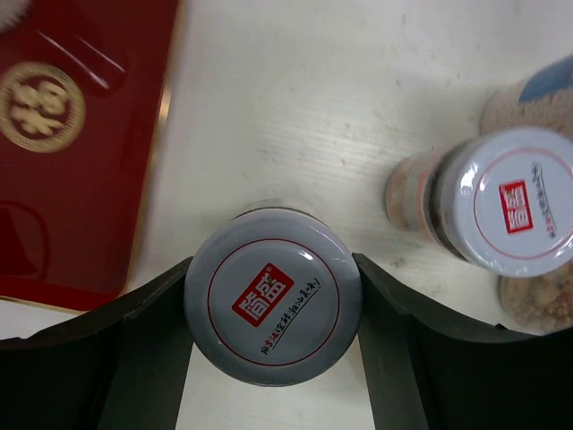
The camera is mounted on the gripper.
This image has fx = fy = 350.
Give a pixel on the red tray, and its distance along the optical axis in cm. Answer: x=63, y=134, 23 cm
How much more distant than the short grey-capped jar located at x=273, y=296 is point x=287, y=76? Round it. Answer: about 12 cm
